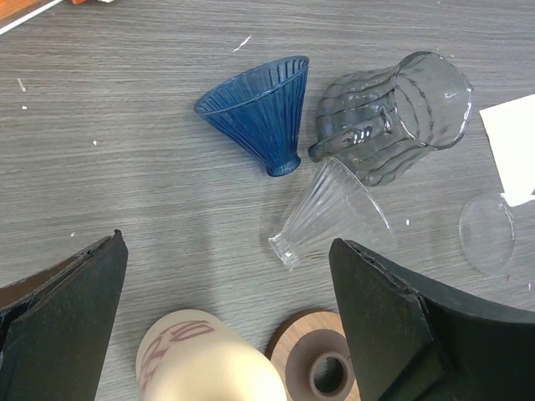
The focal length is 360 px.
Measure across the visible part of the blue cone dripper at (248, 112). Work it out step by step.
True size ≈ 8.4 cm
Edges: (194, 108), (300, 117)
Size in the image = √((300 - 194)² + (117 - 108)²) = 106 px
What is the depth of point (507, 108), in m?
0.43
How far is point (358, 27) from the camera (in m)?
0.38
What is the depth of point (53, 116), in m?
0.28
